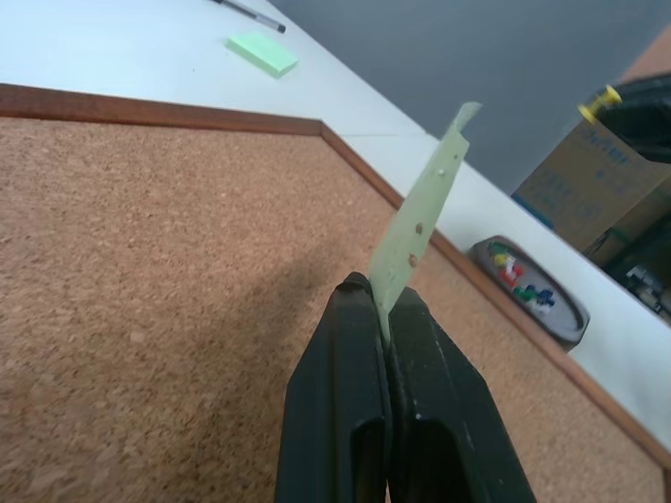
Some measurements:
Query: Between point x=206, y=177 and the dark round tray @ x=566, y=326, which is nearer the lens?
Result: point x=206, y=177
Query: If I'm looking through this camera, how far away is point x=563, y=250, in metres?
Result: 0.444 metres
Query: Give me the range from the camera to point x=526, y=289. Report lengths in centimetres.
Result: 27.4 centimetres
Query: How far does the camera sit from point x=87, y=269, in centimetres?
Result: 11.3 centimetres
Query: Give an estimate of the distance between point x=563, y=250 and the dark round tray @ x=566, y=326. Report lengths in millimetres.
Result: 205 millimetres
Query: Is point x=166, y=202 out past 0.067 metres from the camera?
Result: yes
